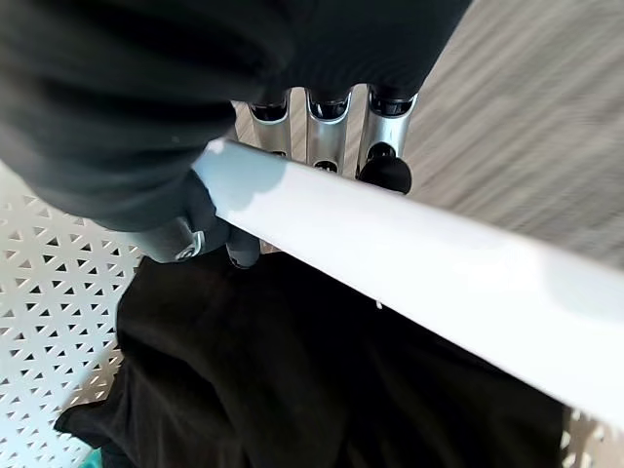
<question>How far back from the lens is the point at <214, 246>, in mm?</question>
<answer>roughly 115 millimeters</answer>
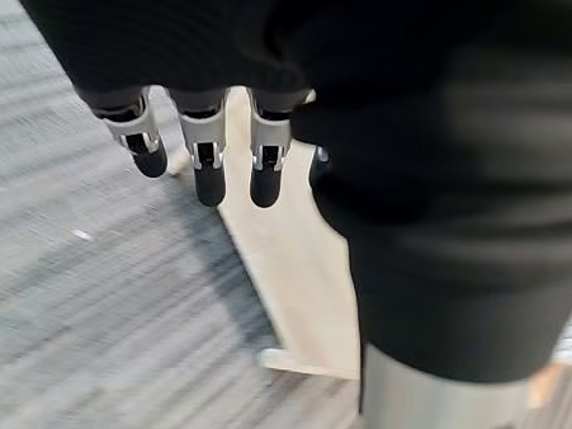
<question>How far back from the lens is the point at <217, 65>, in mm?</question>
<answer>roughly 83 millimeters</answer>
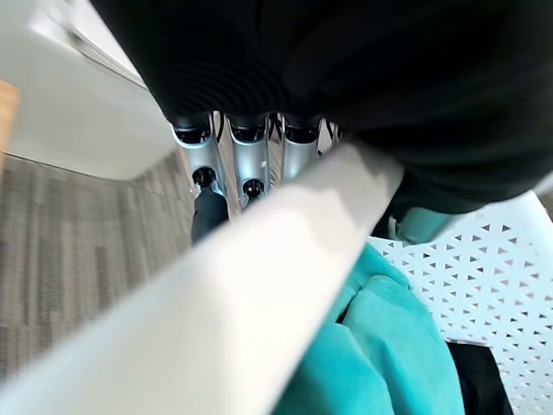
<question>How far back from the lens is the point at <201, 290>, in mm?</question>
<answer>roughly 53 millimeters</answer>
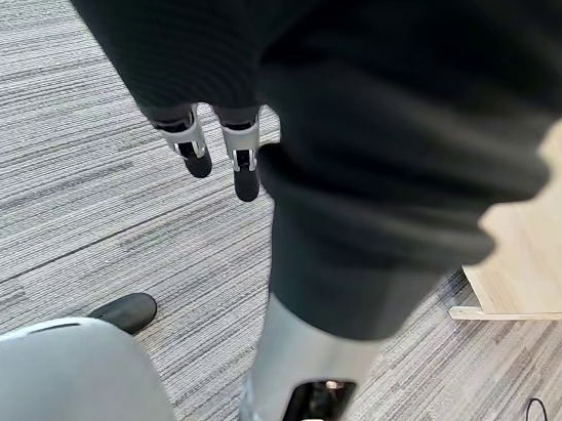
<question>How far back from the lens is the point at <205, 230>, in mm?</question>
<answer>roughly 644 millimeters</answer>
